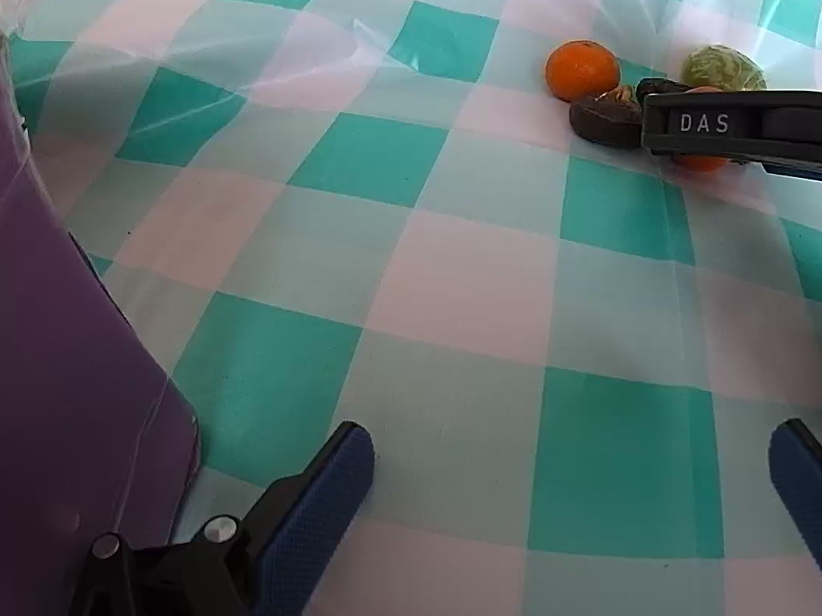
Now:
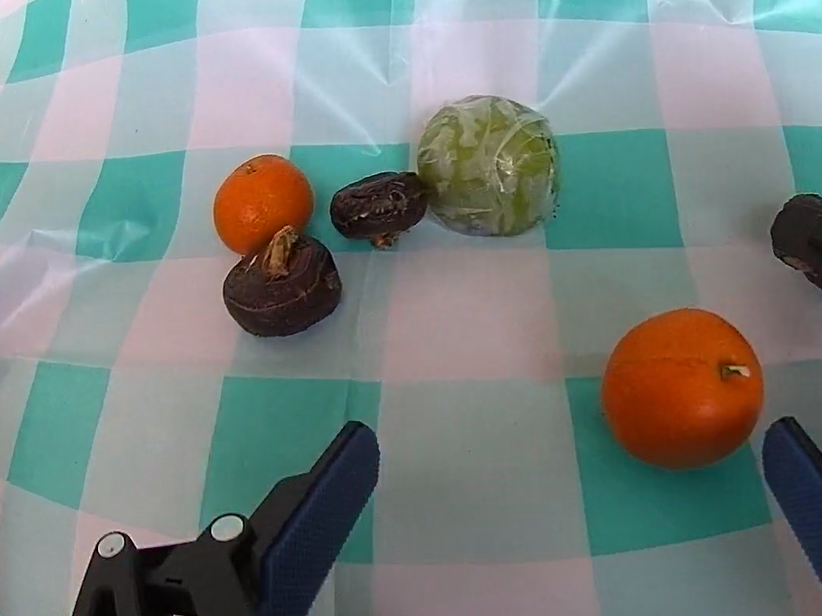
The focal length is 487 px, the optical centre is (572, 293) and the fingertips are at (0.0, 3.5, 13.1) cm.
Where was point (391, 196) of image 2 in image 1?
[682, 91]
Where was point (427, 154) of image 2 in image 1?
[699, 72]
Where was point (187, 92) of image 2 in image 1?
out of view
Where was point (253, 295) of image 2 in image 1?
[612, 110]
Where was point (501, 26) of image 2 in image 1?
[733, 23]
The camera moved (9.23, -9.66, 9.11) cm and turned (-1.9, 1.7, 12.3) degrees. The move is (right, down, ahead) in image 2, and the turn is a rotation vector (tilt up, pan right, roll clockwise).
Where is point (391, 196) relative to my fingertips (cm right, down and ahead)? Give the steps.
Same point in image 1: (682, 91)
Lens distortion: too large to triangulate
Depth ≈ 16.2 cm
Right of the camera ≈ -6.4 cm
Down from the camera ≈ -3.5 cm
From the fingertips = (right, down, depth) - fingertips = (-6.4, -3.5, 16.2) - (0.0, 3.5, 13.1) = (-6.4, -7.0, 3.1) cm
Would closing now pinch that exact spot? no
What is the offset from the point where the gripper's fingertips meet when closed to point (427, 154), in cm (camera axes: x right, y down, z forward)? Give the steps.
Same point in image 1: (699, 72)
Lens distortion: too large to triangulate
Depth ≈ 17.1 cm
Right of the camera ≈ -5.4 cm
Down from the camera ≈ -5.2 cm
From the fingertips = (right, down, depth) - fingertips = (-5.4, -5.2, 17.1) - (0.0, 3.5, 13.1) = (-5.4, -8.7, 4.0) cm
Would closing now pinch that exact spot? no
